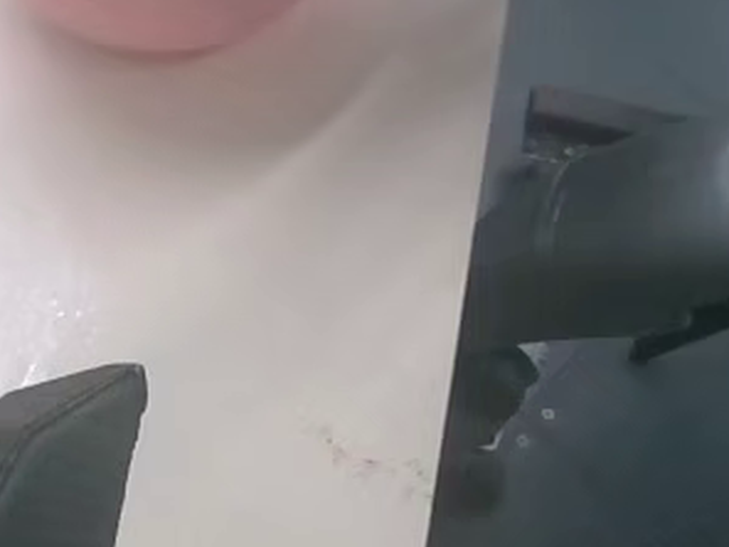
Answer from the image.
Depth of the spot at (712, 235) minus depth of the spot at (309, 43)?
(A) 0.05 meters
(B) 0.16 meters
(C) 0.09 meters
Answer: (C) 0.09 meters
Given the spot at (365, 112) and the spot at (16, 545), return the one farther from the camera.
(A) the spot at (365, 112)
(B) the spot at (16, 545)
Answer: (A) the spot at (365, 112)
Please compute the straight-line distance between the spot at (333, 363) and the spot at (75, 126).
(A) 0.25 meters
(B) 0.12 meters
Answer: (B) 0.12 meters
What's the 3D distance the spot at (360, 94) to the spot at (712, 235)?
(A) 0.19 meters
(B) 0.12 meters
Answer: (A) 0.19 meters
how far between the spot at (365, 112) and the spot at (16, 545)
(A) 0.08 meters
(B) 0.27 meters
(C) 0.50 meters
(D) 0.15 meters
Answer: (B) 0.27 meters
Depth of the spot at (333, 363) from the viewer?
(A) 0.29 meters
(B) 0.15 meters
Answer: (A) 0.29 meters
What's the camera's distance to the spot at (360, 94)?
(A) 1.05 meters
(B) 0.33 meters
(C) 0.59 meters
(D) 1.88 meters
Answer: (B) 0.33 meters
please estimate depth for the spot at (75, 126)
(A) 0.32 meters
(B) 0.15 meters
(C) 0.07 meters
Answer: (A) 0.32 meters
